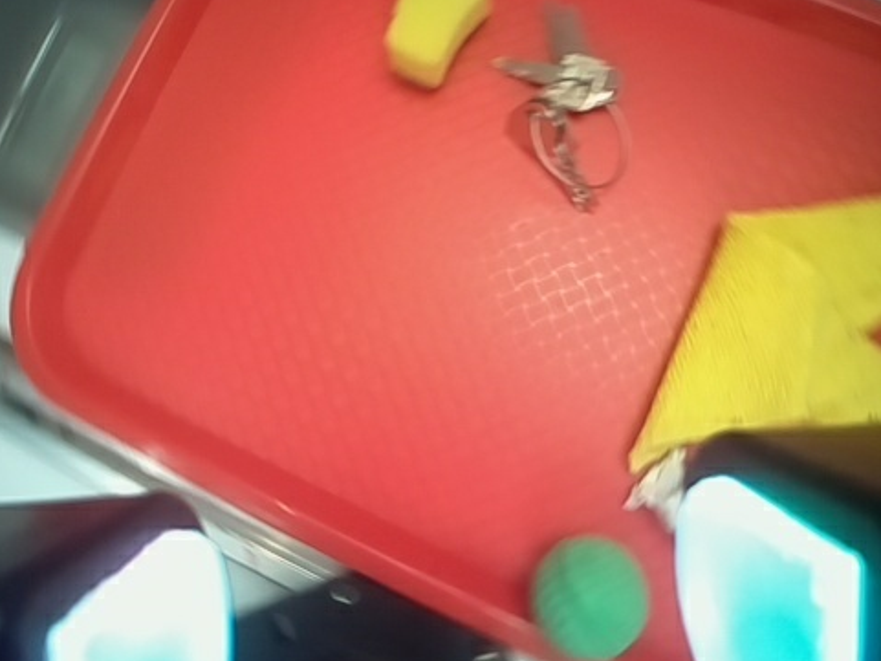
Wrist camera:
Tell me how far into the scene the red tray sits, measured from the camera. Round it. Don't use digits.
ten inches
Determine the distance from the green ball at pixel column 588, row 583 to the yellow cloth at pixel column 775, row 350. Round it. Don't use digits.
four inches
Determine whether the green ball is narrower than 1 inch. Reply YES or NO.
NO
